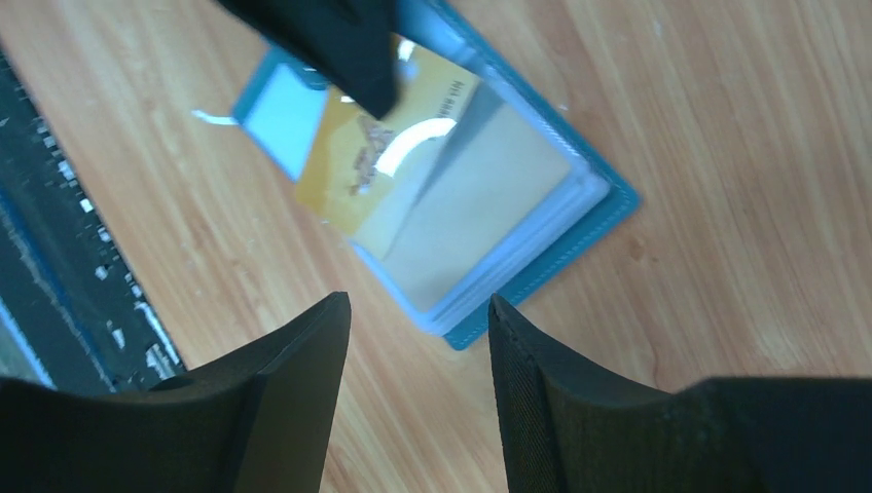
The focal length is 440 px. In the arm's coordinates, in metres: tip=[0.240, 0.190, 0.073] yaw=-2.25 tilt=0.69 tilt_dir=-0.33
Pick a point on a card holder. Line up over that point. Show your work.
Card holder: at (504, 197)
Going straight down, the gripper lands at: (441, 272)
Gap right in the picture ~ 0.025 m
Gap up in the picture ~ 0.032 m
Picture right, in the arm's axes = (cos(yaw), sin(yaw)) = (cos(-2.25), sin(-2.25)) = (-0.628, -0.778)
Picture up, in the arm's axes = (-sin(yaw), cos(yaw)) = (0.778, -0.628)
Move = gap right * picture right + gap up * picture up = 0.025 * (-0.628, -0.778) + 0.032 * (0.778, -0.628) = (0.009, -0.040) m
New position = tip + move = (0.240, 0.190) + (0.009, -0.040) = (0.249, 0.150) m
Length of the move = sqrt(0.009**2 + (-0.040)**2) = 0.041 m
Lined up to begin with (within 0.02 m)? 0.041 >= 0.02, so no
